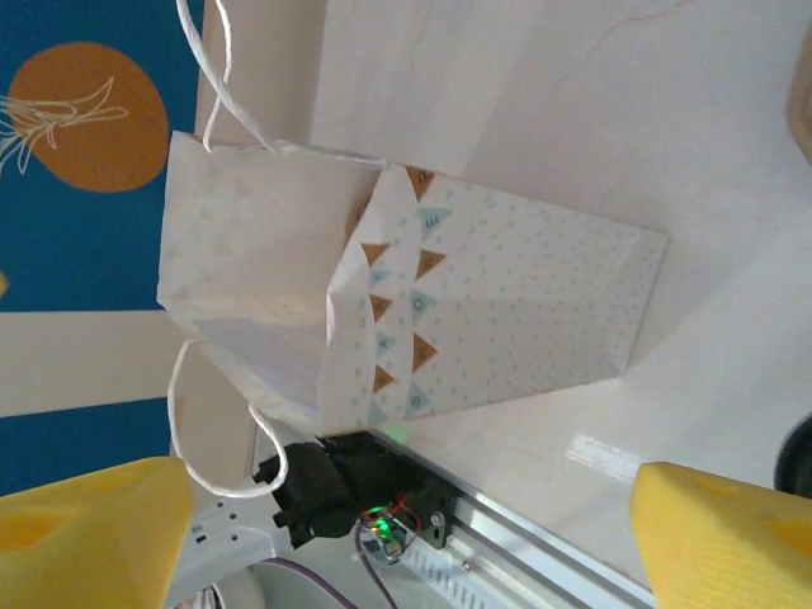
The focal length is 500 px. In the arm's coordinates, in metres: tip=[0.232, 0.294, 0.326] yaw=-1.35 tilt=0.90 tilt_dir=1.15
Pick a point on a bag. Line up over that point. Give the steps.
Bag: at (466, 294)
Where the gripper would land: (760, 365)
Error right in the picture ≈ -0.081 m
Error up in the picture ≈ 0.042 m
Picture right, in the arm's axes = (cos(yaw), sin(yaw)) = (cos(-1.35), sin(-1.35)) = (0.219, -0.976)
Picture up, in the arm's axes = (-sin(yaw), cos(yaw)) = (0.976, 0.219)
Move = error right × picture right + error up × picture up = -0.081 × (0.219, -0.976) + 0.042 × (0.976, 0.219) = (0.023, 0.088) m
New position = tip + move = (0.232, 0.294) + (0.023, 0.088) = (0.255, 0.382) m
Distance to move = √(0.023² + 0.088²) = 0.091 m
Lined up before the move (within 0.02 m)? 0.091 ≥ 0.02, so no
